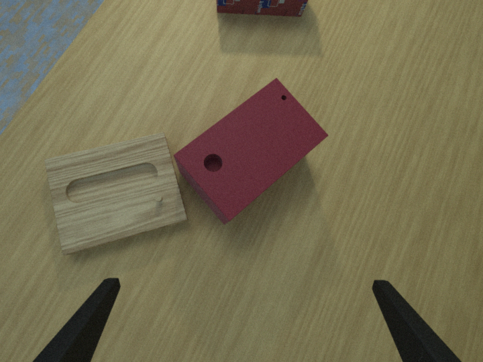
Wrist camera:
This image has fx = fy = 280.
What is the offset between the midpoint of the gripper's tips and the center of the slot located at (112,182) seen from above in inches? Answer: 5.9 inches
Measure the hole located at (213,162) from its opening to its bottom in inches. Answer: 0.6 inches
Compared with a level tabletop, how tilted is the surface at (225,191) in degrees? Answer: 0 degrees
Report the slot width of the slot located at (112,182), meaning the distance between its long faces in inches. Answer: 1.1 inches
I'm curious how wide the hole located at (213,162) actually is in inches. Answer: 0.8 inches
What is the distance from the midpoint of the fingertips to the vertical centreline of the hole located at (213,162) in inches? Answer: 3.8 inches
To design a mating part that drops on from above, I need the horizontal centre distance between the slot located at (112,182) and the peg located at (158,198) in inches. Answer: 2.3 inches
